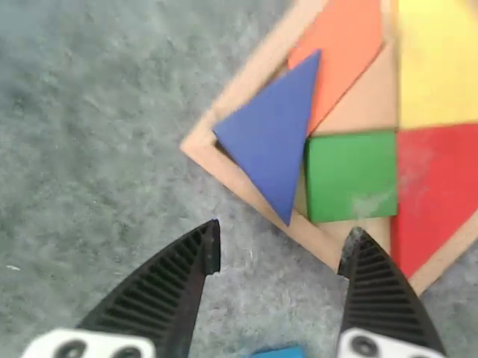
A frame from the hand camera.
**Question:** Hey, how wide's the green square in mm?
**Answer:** 36 mm

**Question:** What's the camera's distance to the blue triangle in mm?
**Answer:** 128 mm

